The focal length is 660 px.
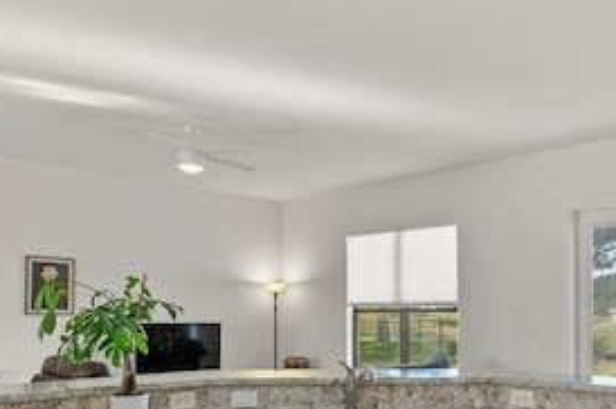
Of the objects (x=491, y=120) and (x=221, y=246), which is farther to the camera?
(x=221, y=246)

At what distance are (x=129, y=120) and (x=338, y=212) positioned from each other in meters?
3.13

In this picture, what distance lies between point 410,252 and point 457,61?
3401 millimetres

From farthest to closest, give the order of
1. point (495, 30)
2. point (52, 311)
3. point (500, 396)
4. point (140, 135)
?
point (140, 135) > point (495, 30) > point (500, 396) > point (52, 311)

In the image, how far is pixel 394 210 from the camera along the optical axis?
722 cm

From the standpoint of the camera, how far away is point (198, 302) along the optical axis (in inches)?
315

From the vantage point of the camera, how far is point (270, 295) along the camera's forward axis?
859 cm

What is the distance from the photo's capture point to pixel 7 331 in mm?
6674

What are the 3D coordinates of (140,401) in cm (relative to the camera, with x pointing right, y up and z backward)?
(-57, -69, -231)

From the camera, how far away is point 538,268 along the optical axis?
5644 millimetres

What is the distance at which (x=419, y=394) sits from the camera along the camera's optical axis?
2.71 metres

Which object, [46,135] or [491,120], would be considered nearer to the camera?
[491,120]

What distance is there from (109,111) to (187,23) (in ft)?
5.92

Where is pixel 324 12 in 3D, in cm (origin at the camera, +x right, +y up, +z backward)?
(11, 90, -336)

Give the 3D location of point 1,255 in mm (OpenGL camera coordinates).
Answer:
(-2824, -538, -6757)

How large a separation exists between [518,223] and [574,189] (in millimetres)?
636

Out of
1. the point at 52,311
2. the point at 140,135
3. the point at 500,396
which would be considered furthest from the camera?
the point at 140,135

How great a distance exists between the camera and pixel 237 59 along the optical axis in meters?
4.02

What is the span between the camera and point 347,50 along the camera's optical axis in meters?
3.81

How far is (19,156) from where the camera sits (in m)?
6.81

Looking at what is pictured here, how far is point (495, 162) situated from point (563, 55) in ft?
8.48

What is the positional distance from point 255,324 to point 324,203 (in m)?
1.79

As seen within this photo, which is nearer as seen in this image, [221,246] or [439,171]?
[439,171]
